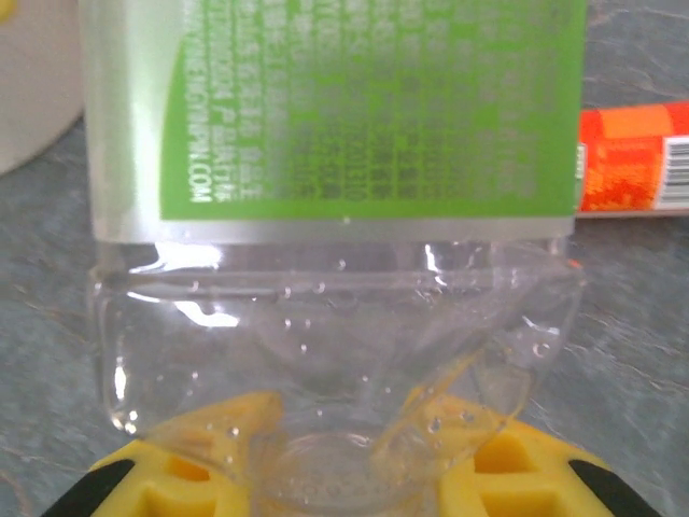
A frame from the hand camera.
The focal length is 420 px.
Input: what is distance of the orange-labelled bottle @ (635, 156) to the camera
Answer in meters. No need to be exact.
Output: roughly 0.20 meters
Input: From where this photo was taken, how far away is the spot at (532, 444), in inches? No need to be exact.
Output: roughly 3 inches
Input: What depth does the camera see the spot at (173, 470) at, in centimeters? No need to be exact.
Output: roughly 6 centimeters
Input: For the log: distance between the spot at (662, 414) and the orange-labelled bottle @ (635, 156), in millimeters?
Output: roughly 126 millimeters
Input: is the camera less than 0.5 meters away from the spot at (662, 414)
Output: yes
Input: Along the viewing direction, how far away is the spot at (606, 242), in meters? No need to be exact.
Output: roughly 0.24 meters
